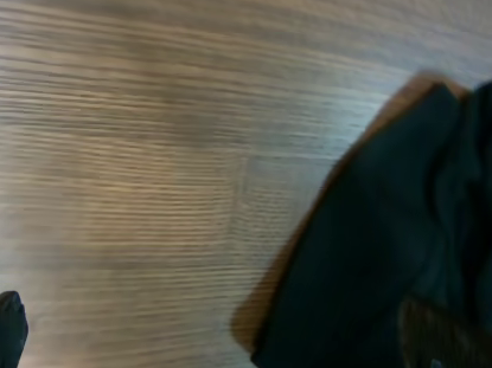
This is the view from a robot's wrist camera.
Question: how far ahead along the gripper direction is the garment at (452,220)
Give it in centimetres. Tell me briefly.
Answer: Approx. 8.9 cm.

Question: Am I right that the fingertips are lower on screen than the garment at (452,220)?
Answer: Yes.

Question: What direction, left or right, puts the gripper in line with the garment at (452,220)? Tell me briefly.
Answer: Hmm, right.

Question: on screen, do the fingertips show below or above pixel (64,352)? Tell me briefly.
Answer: The fingertips appear above pixel (64,352) in the picture.

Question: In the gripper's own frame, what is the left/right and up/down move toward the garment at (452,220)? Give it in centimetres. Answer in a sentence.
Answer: You'd move 11.8 cm to the right and 3.1 cm down.

